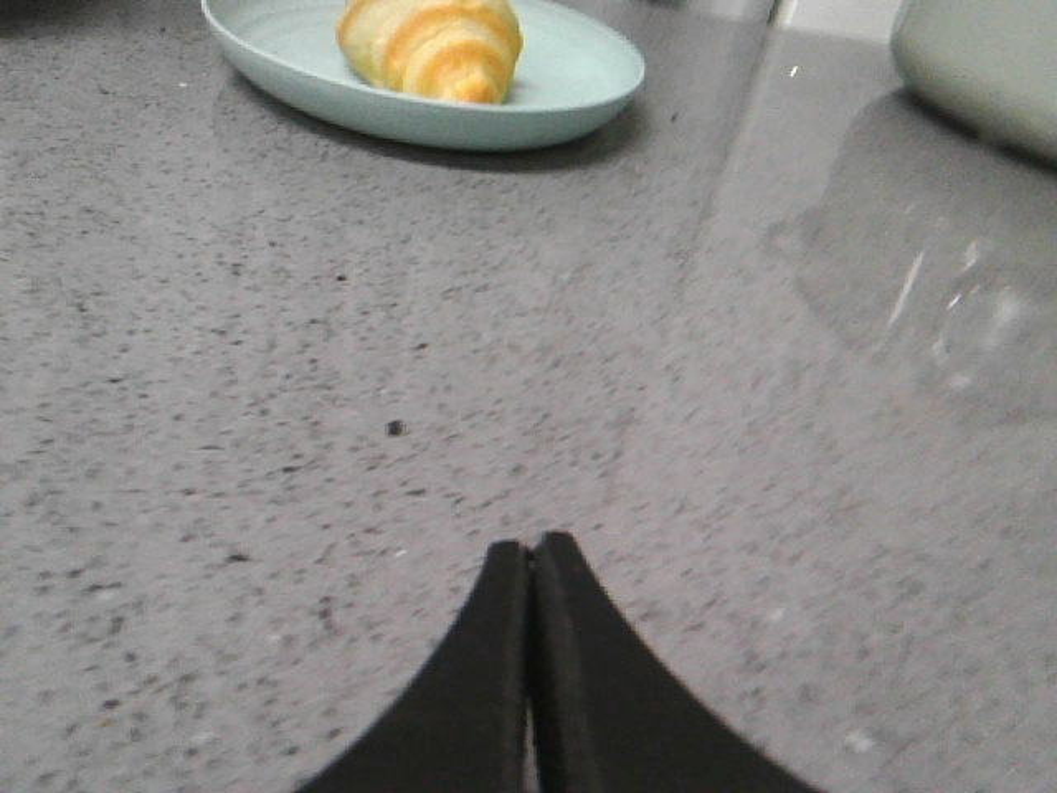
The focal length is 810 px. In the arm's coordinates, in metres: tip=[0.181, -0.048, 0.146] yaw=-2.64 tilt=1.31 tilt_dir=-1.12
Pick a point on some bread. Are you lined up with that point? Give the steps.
Bread: pixel (453, 50)
Spot straight below the gripper: (501, 750)
Offset right in the image: about -0.028 m
Offset up in the image: about 0.278 m
Image right, in the arm's axes = (cos(yaw), sin(yaw)) = (cos(-2.64), sin(-2.64)) = (-0.877, -0.481)
Image up, in the arm's axes = (-sin(yaw), cos(yaw)) = (0.481, -0.877)
Move = offset right * image right + offset up * image up = -0.028 * (-0.877, -0.481) + 0.278 * (0.481, -0.877) = (0.158, -0.230) m
Goal = tip + move = (0.181, -0.048) + (0.158, -0.230) = (0.339, -0.278) m
Distance to move = sqrt(0.158^2 + (-0.230)^2) = 0.279 m
Lined up (within 0.02 m)? 0.279 >= 0.02, so no
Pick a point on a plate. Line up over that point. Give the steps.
Plate: pixel (578, 75)
Spot straight below the gripper: (501, 750)
Offset right in the image: about 0.036 m
Offset up in the image: about 0.360 m
Image right, in the arm's axes = (cos(yaw), sin(yaw)) = (cos(-2.64), sin(-2.64)) = (-0.877, -0.481)
Image up, in the arm's axes = (-sin(yaw), cos(yaw)) = (0.481, -0.877)
Move = offset right * image right + offset up * image up = 0.036 * (-0.877, -0.481) + 0.360 * (0.481, -0.877) = (0.142, -0.333) m
Goal = tip + move = (0.181, -0.048) + (0.142, -0.333) = (0.323, -0.381) m
Distance to move = sqrt(0.142^2 + (-0.333)^2) = 0.362 m
Lined up to begin with (within 0.02 m)? 0.362 >= 0.02, so no
